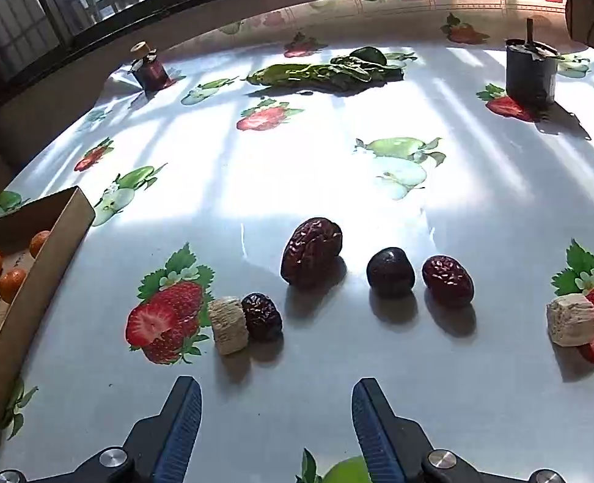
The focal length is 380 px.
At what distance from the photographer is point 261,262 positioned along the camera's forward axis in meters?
0.234

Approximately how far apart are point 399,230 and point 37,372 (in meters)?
0.269

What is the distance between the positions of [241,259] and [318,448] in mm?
131

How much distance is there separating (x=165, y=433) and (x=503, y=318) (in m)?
0.165

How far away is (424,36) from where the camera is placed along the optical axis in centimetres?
50.9

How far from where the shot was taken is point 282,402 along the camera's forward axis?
6.49 inches

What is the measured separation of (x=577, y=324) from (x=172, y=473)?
6.81 inches

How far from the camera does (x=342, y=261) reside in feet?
0.722

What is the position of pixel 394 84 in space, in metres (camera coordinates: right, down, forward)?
(0.111, -0.180, 0.391)

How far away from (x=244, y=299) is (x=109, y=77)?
2.246 ft

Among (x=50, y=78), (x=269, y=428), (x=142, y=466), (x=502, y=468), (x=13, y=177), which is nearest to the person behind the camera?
(x=142, y=466)

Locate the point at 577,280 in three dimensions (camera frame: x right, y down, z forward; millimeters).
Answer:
(161, 16, 170)

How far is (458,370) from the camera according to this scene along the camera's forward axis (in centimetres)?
15.6

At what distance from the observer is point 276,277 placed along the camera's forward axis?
8.77 inches

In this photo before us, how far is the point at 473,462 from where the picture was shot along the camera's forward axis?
0.406 ft

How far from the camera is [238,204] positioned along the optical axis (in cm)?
28.5

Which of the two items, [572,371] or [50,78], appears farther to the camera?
[50,78]

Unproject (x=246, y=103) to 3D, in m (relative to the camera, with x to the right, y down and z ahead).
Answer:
(-0.060, -0.171, 0.439)

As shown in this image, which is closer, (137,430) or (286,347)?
(137,430)

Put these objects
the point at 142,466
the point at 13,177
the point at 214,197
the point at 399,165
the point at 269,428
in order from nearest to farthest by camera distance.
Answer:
the point at 142,466 → the point at 269,428 → the point at 399,165 → the point at 214,197 → the point at 13,177

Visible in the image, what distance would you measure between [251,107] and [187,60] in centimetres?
35.1

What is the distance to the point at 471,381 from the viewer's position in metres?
0.150

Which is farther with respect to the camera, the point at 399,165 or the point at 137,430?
the point at 399,165
